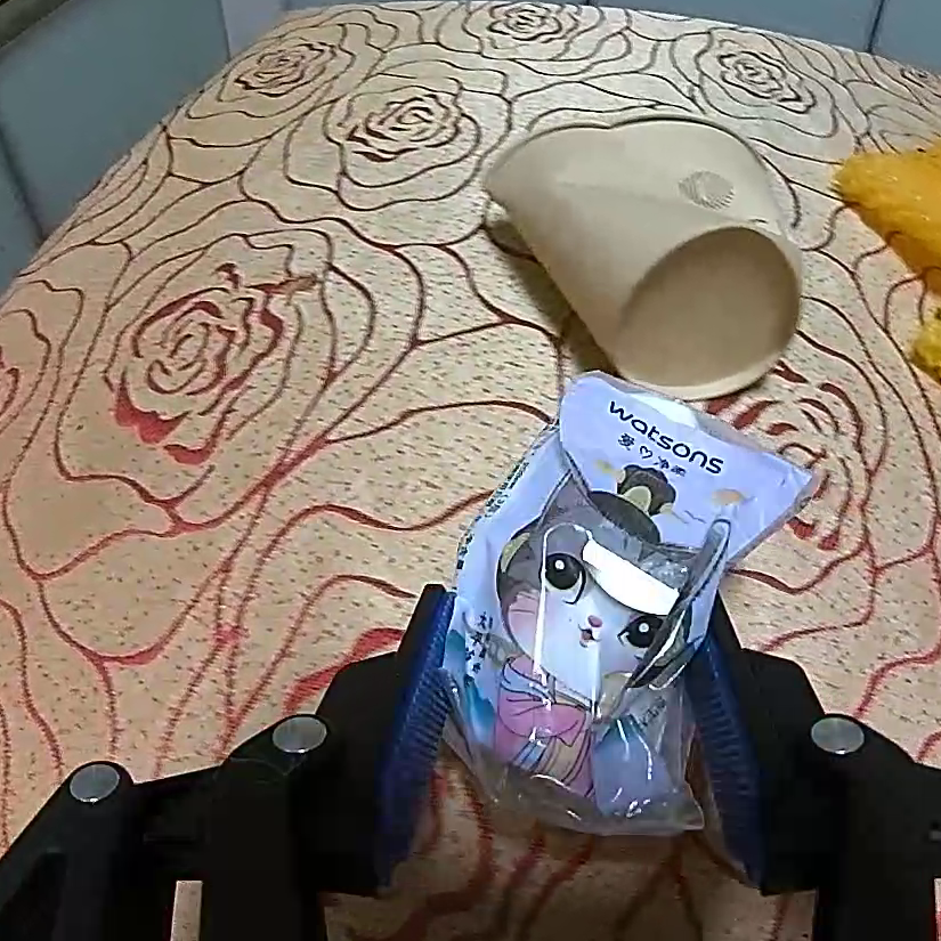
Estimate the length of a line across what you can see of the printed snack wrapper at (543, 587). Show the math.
True size ~ 4.1 cm
Edges: (458, 560), (702, 639)
Size in the image = sqrt((702 - 458)**2 + (639 - 560)**2) = 256 px
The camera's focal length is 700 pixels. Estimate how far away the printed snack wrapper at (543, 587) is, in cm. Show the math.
Depth = focal length * true size / size in the image = 700 * 4.1 / 256 = 11.2 cm
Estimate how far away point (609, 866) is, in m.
0.12
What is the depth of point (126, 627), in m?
0.14
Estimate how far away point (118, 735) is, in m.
0.12
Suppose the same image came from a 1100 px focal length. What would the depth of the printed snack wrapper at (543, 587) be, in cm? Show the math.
Depth = focal length * true size / size in the image = 1100 * 4.1 / 256 = 17.6 cm
